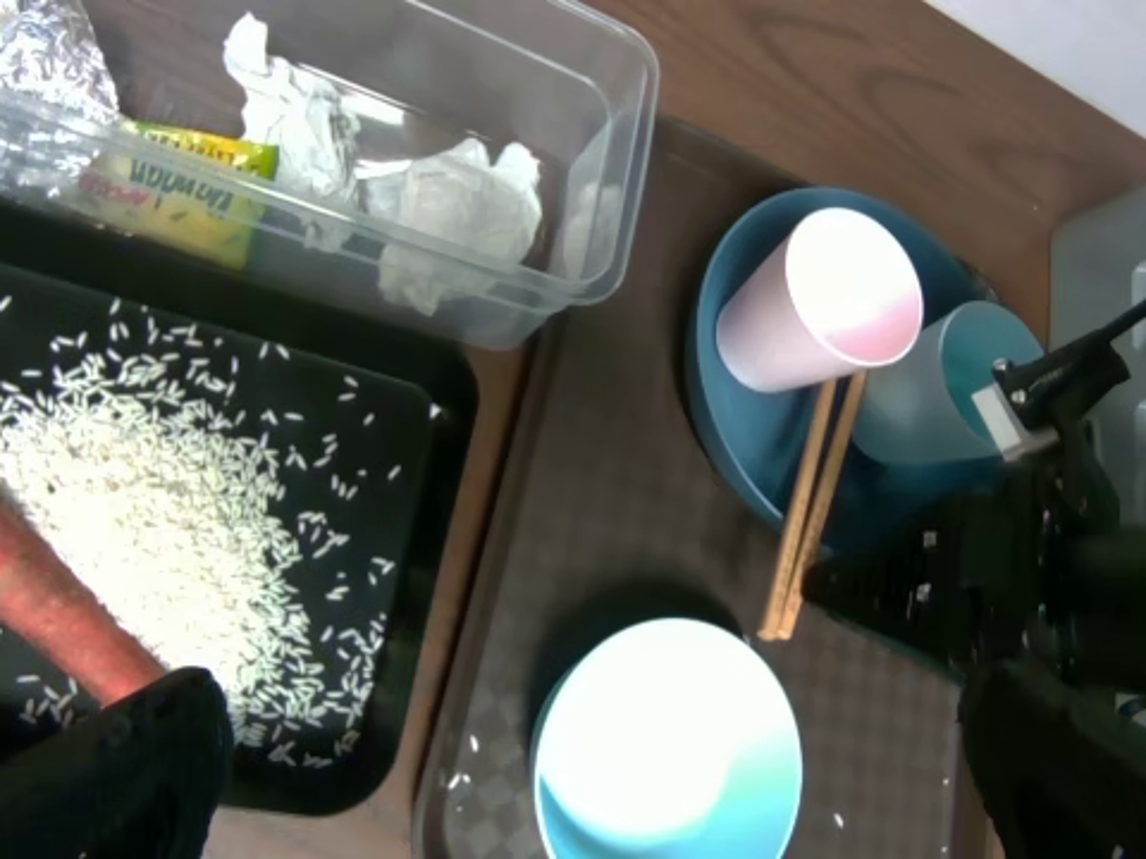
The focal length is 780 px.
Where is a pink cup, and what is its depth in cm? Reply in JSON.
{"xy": [820, 318], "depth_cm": 35.3}
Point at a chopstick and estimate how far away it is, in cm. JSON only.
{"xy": [820, 466], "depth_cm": 39.4}
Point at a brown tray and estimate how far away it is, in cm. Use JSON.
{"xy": [629, 540], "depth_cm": 37.8}
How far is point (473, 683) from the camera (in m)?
0.335
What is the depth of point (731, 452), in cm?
37.7
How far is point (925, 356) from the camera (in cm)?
36.8
